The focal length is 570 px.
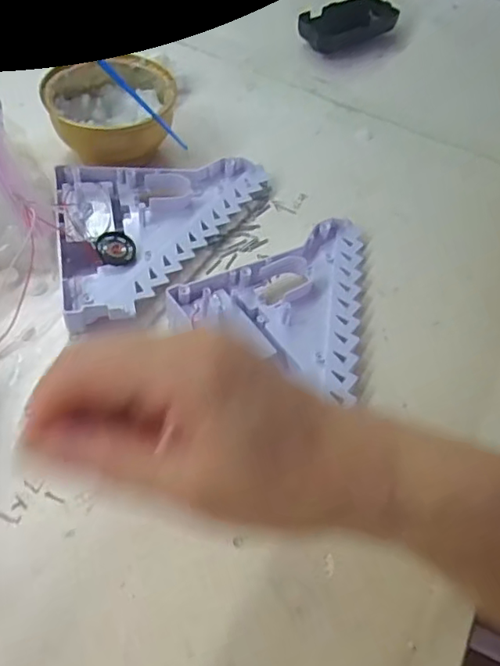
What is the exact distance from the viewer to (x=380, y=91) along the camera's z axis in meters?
0.556

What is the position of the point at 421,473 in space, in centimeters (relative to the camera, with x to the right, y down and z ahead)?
(6.1, 5.0, 20.3)

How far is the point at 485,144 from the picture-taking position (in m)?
0.521

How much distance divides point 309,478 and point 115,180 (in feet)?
1.038

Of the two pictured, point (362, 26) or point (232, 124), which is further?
point (362, 26)

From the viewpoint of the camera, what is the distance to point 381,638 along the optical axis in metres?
0.278

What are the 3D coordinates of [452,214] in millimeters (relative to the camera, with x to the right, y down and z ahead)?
(164, -96, 462)

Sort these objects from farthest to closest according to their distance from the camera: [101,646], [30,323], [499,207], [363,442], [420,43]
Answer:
[420,43]
[499,207]
[30,323]
[101,646]
[363,442]

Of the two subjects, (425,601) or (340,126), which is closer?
(425,601)

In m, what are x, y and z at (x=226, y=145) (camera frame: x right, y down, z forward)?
(-0.020, -0.161, 0.491)

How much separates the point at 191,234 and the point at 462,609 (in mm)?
282

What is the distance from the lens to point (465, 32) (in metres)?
0.629

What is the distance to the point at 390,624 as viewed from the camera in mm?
281

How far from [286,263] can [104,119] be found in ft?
0.695

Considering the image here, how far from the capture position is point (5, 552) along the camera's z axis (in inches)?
11.43

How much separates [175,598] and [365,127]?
41.9cm

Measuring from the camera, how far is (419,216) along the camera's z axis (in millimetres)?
454

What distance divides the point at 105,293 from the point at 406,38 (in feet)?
1.511

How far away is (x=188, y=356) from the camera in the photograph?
0.178 meters

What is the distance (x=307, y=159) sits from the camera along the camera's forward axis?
1.584ft

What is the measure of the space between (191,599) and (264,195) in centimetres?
29.5

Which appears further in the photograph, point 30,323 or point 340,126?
point 340,126

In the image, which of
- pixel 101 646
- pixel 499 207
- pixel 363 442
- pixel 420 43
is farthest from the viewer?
pixel 420 43
